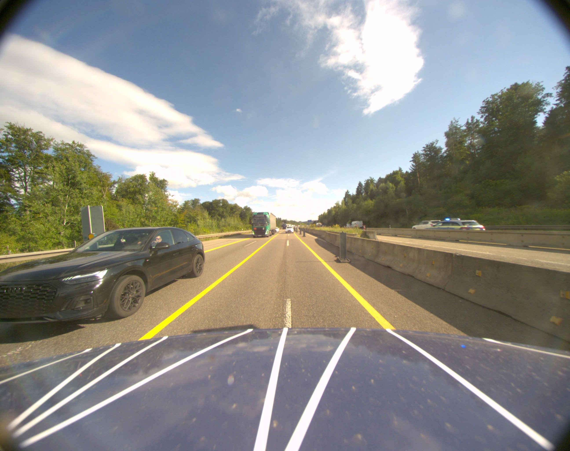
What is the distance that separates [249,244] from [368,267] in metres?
13.7

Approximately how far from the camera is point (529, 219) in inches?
969

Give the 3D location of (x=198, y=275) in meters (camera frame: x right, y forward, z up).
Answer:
(-2.81, 6.45, -1.52)

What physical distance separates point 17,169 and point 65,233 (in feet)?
161

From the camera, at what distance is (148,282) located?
4124 mm

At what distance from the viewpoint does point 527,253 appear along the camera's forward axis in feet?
28.8

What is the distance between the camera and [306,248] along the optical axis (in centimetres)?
1468

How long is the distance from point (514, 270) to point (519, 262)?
156 cm

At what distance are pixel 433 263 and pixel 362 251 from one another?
4603 millimetres

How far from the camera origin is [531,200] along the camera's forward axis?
1381 inches

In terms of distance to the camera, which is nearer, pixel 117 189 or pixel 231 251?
pixel 231 251

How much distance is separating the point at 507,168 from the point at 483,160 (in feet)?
23.0

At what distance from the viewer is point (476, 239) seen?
493 inches

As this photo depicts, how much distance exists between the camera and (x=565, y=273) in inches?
216

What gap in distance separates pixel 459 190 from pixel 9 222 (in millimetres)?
71663

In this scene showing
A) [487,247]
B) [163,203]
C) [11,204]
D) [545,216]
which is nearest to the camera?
[487,247]

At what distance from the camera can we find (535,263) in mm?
6803

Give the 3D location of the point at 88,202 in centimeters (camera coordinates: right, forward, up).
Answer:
(-2242, 2273, 292)

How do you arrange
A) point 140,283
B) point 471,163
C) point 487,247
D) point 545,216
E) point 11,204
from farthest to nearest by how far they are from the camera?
point 471,163
point 11,204
point 545,216
point 487,247
point 140,283

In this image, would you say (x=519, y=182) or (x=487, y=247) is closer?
(x=487, y=247)

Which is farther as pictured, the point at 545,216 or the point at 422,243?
the point at 545,216

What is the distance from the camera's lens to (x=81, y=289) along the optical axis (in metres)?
3.01

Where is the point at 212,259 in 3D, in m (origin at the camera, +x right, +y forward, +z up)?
(-3.89, 10.64, -1.71)
